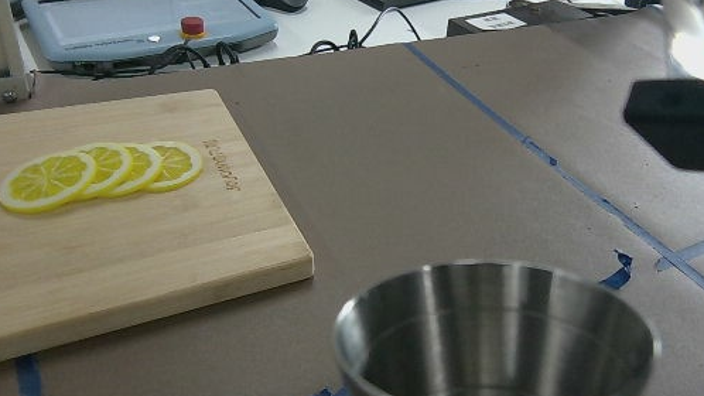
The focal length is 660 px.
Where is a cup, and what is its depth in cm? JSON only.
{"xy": [496, 376], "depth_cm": 17.4}
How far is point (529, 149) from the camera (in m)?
0.576
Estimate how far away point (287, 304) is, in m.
0.390
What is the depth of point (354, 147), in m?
0.544
